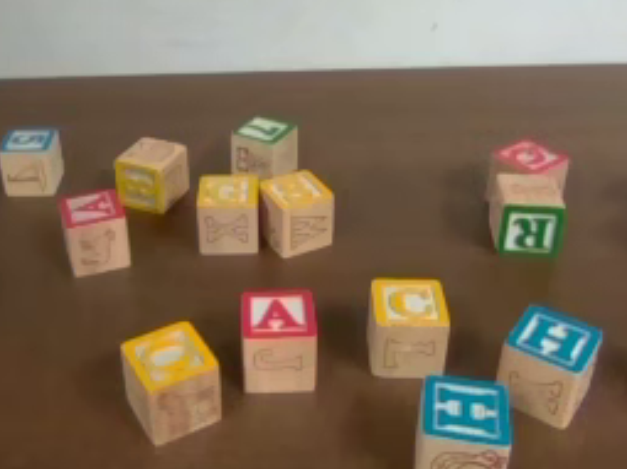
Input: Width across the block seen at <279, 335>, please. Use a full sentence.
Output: A gripper closing on the block seen at <279, 335> needs an opening of about 0.029 meters.
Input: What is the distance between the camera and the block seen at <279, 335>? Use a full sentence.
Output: The distance between the lens and the block seen at <279, 335> is 0.318 meters.
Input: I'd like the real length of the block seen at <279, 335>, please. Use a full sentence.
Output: Based on the photo, the length of the block seen at <279, 335> is estimated at 0.041 meters.
